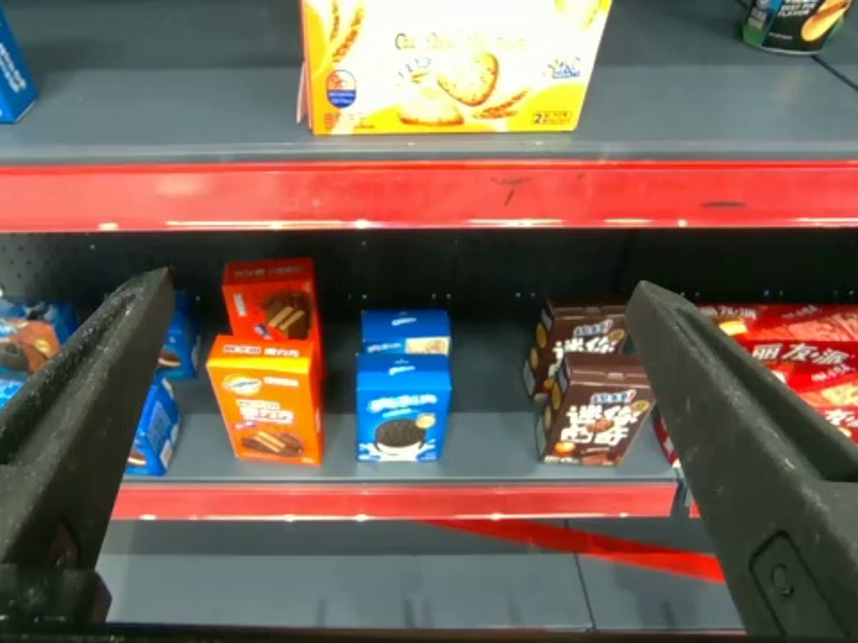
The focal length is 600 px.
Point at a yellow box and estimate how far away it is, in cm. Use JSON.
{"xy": [422, 65], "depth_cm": 34.4}
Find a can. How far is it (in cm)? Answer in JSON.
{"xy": [805, 29], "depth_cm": 44.9}
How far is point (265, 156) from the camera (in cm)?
35.9
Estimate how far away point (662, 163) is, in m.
0.355
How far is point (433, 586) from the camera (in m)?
0.964
